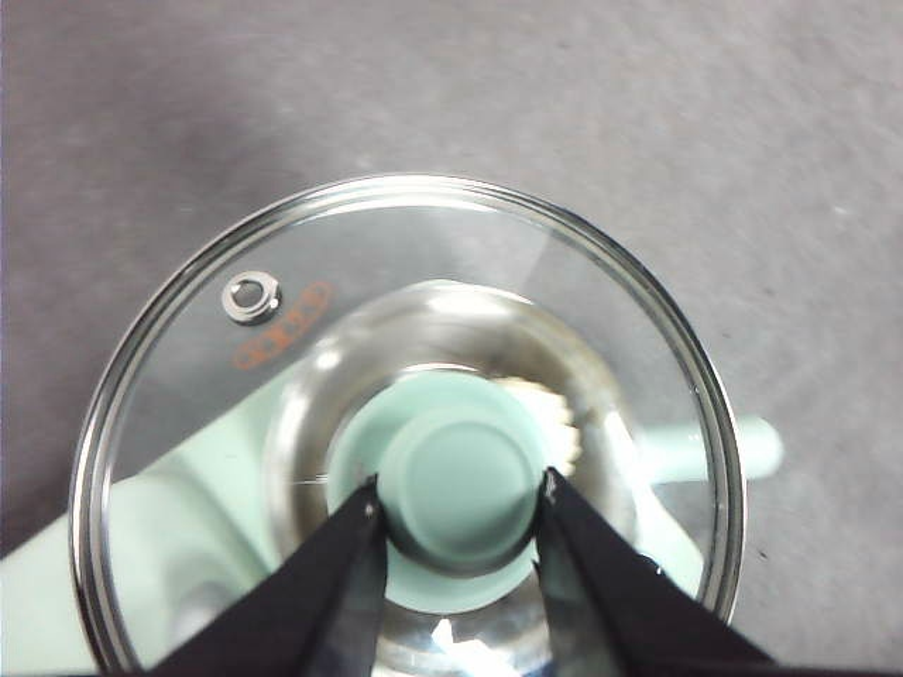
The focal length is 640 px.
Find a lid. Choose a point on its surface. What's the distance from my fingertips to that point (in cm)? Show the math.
Where the fingertips would meet: at (467, 493), depth ≈ 12.3 cm
Lid: at (412, 330), depth ≈ 18.3 cm
Forward = object depth - fingertip depth = 18.3 - 12.3 = 6.0 cm
Right of the fingertips ≈ -1.5 cm
Down from the fingertips ≈ -3.2 cm
Total distance = sqrt(forward^2 + right^2 + down^2) = sqrt(6.0^2 + (-1.5)^2 + (-3.2)^2) = 7.0 cm
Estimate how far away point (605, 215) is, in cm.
46.3
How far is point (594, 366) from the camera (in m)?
0.17
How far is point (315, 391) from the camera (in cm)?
18.0
